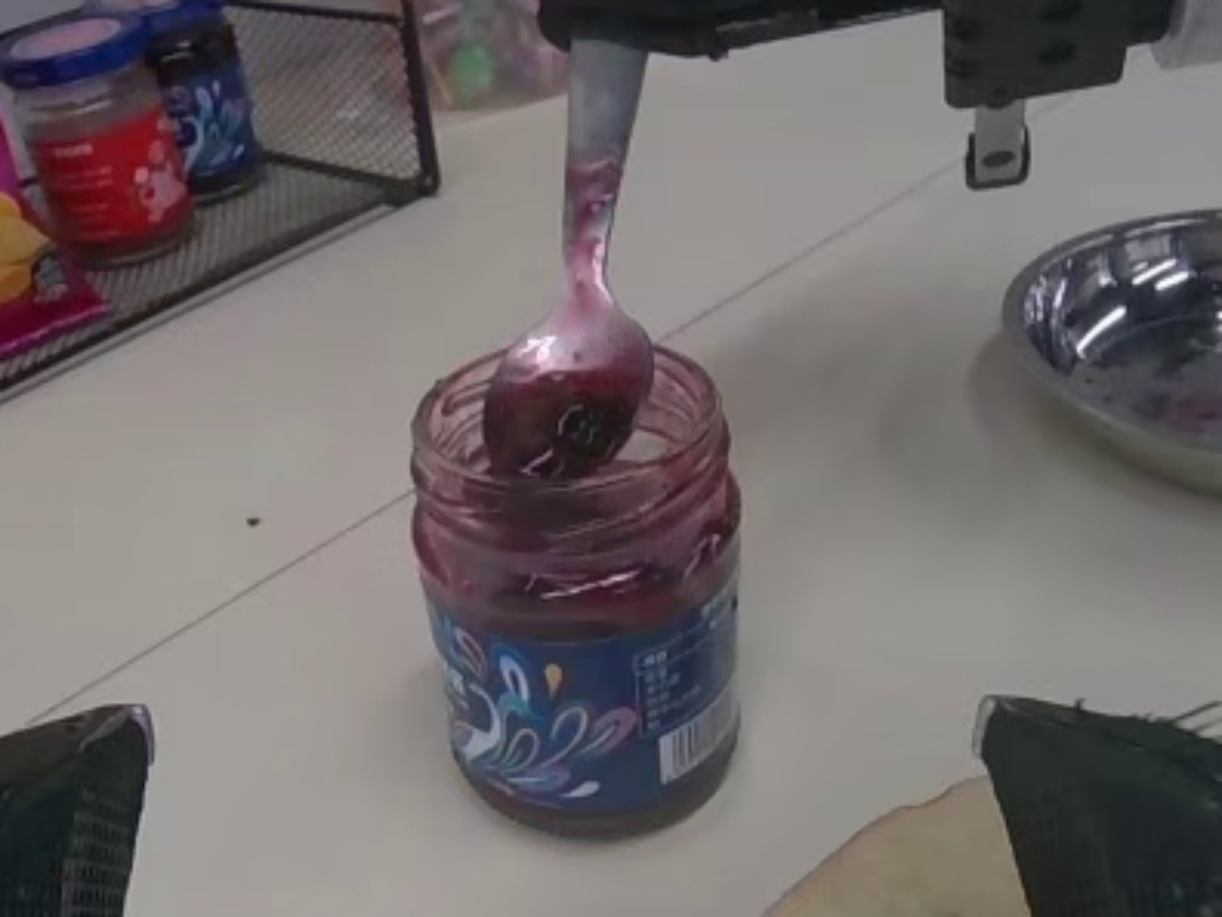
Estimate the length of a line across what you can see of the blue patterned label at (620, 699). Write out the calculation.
Actual size ≈ 5.3 cm
Edges: (450, 713), (733, 690)
Size in pixels = √((733 - 450)² + (713 - 690)²) = 284 px
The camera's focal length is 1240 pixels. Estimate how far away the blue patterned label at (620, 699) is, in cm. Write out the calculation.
Distance = focal length × actual size / size in pixels = 1240 × 5.3 / 284 = 23.1 cm
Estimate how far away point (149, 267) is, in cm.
50.0
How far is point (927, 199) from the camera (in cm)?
45.9
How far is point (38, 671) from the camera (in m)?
0.309
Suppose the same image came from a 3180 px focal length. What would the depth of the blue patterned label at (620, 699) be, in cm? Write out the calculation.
Distance = focal length × actual size / size in pixels = 3180 × 5.3 / 284 = 59.3 cm
